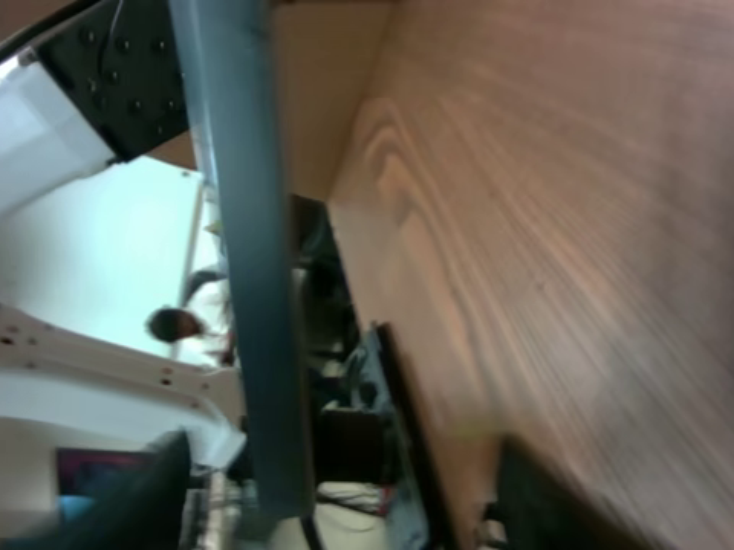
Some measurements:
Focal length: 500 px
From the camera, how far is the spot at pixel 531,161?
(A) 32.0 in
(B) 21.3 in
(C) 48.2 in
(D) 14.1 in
D
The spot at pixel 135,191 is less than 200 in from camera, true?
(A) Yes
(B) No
A
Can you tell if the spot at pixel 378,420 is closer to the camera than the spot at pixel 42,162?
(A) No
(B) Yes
A
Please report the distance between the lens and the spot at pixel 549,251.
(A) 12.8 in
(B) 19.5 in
A
